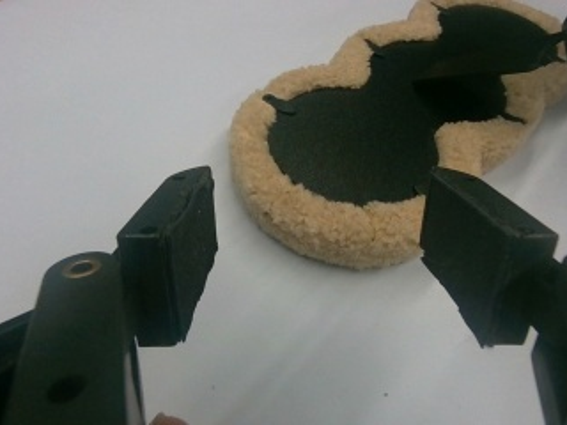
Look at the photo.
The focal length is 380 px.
Prompt: Work out how far the spot at pixel (316, 89) is from the camera's viewpoint.
Response: That's 8.8 inches.

Prompt: How far away from the viewer does the fleece-rimmed insole at (381, 151) sit?
Response: Somewhere near 7.8 inches.

Prompt: The spot at pixel (559, 36) and the spot at pixel (349, 351): which one is nearer to the camera?
Response: That would be the spot at pixel (349, 351).

